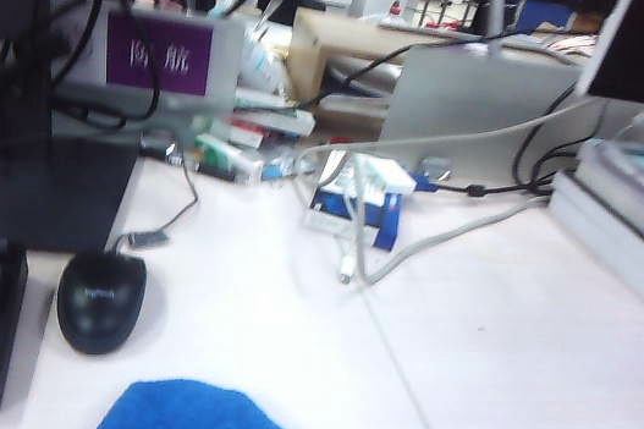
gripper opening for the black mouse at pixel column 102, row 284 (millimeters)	58
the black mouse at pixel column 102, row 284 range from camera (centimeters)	41
